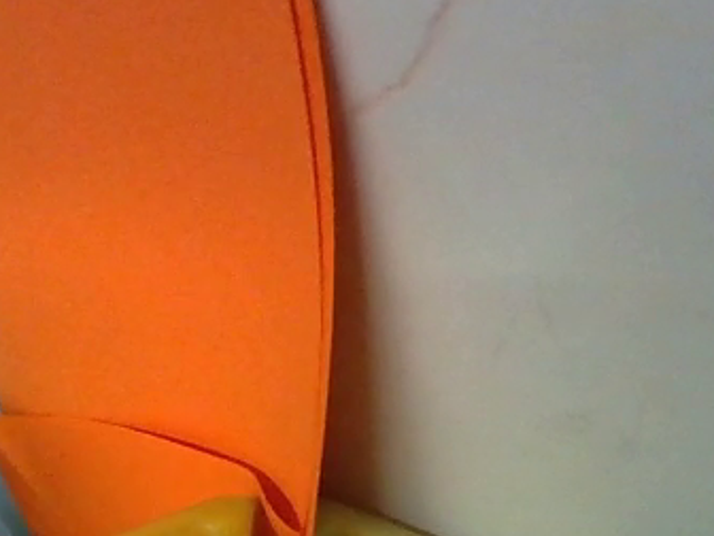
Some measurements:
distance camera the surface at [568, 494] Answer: 7.1 cm.
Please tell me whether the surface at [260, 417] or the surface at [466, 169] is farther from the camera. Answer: The surface at [260, 417].
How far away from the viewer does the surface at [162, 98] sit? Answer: 8.8 cm.
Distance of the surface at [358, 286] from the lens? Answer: 7.9 cm.
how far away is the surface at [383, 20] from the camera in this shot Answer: 6.7 cm.
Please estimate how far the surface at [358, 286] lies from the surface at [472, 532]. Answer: 2.5 cm.
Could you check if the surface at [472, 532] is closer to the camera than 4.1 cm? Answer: Nope.
